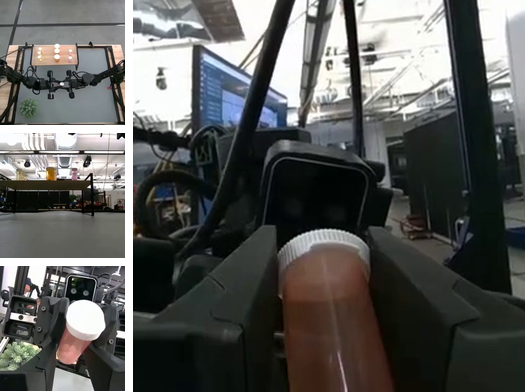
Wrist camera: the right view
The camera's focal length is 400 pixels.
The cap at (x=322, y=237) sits 14 mm from the gripper's fingertips.
